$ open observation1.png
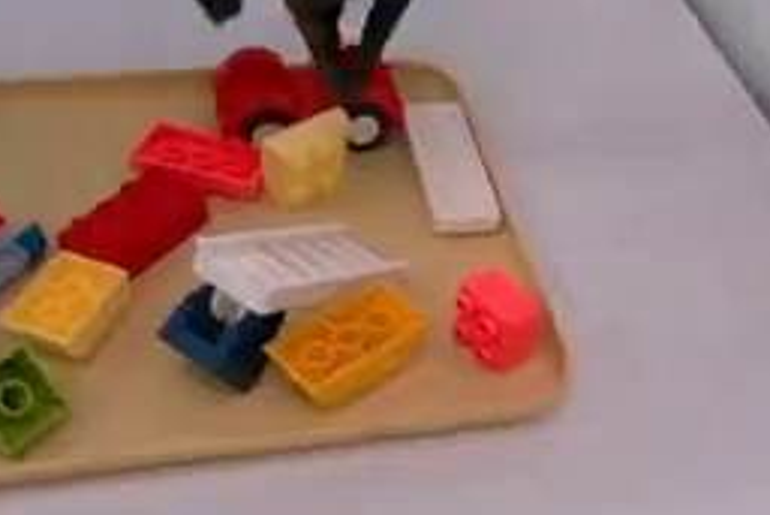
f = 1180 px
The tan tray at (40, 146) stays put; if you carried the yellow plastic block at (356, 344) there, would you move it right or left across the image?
Left.
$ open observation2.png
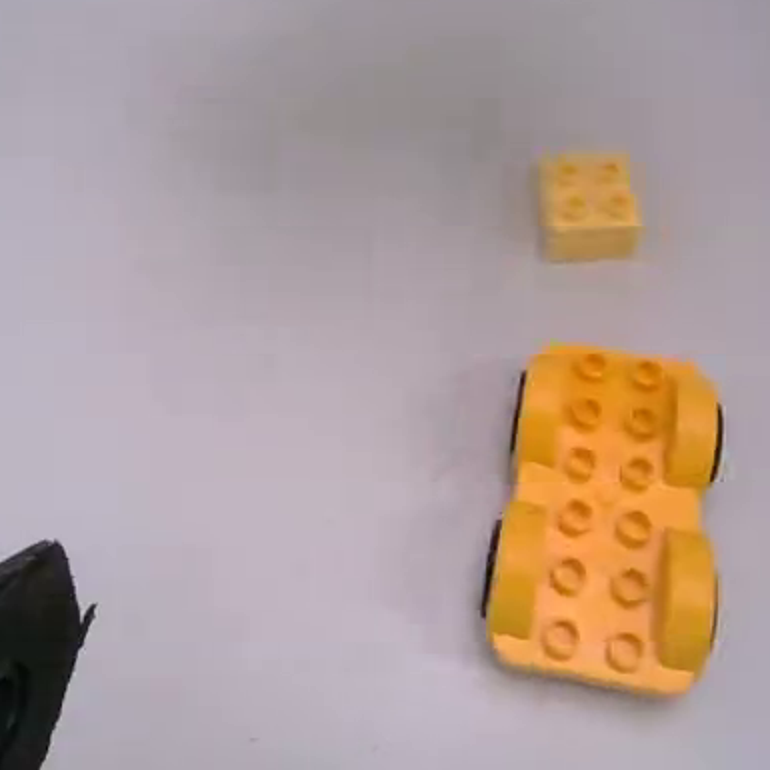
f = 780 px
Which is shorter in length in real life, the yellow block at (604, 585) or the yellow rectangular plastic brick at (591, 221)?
The yellow rectangular plastic brick.
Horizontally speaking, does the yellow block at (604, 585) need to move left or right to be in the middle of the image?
Left.
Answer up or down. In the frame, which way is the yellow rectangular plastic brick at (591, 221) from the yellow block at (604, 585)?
Up.
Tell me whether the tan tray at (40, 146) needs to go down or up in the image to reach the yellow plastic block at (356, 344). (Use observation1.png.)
Down.
